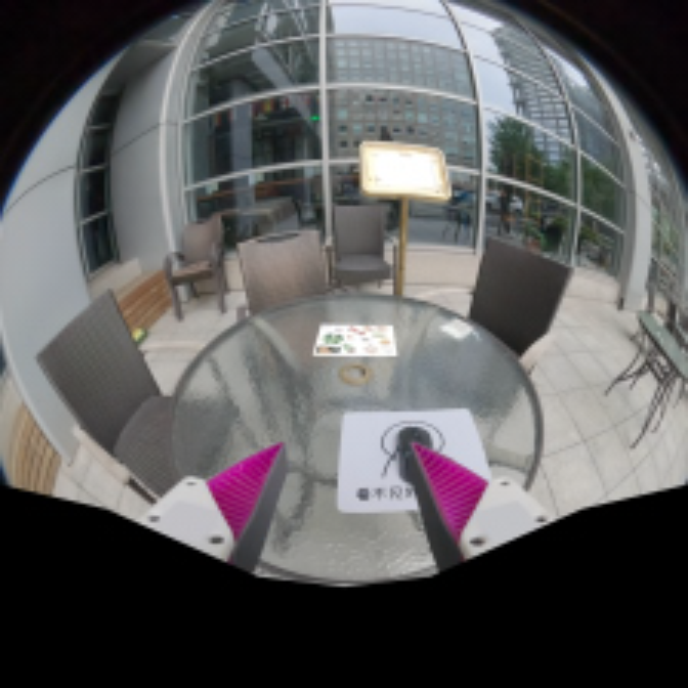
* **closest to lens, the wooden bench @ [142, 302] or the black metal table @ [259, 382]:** the black metal table
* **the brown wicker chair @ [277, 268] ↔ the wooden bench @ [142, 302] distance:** 2.10 meters
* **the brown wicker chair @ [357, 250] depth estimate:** 2.63 meters
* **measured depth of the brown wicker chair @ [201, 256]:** 2.69 meters
